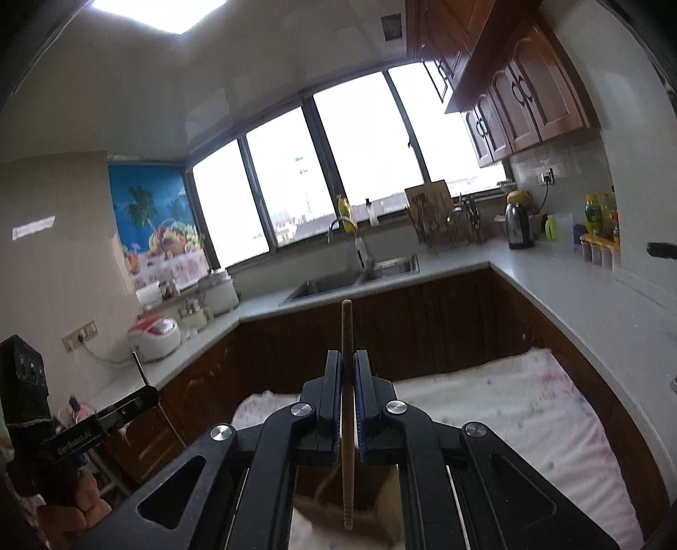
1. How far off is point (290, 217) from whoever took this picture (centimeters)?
It's roughly 200.6 cm from the lens.
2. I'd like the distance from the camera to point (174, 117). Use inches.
Point (174, 117) sits about 48.1 in away.
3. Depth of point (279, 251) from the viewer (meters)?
I'd estimate 2.005 m.
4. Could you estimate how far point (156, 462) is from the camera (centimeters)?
Roughly 69.0 cm.
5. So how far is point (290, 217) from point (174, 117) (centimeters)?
Around 125.5 cm, point to point.
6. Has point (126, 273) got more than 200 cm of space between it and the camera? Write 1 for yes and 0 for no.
0
